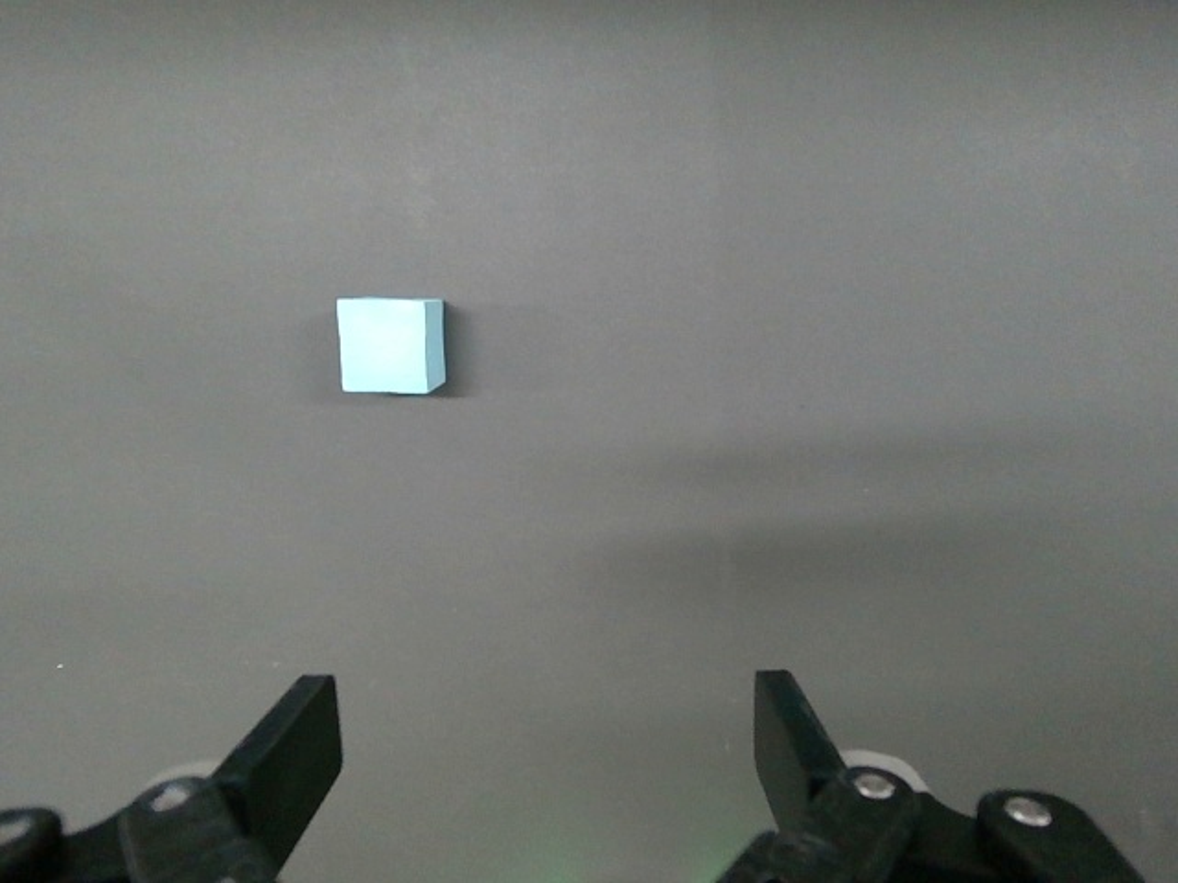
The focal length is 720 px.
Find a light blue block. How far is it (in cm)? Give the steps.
Position in the image: (391, 339)
Edges: (391, 298), (391, 392)
Span in pixels = 392 − 298 = 94 px
Actual span ≈ 6.2 cm
Depth = focal length × actual span / span in pixels = 720 × 6.2 / 94 = 47.5 cm
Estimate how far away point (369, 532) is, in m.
0.569
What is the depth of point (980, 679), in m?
0.587
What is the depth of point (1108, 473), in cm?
54.6
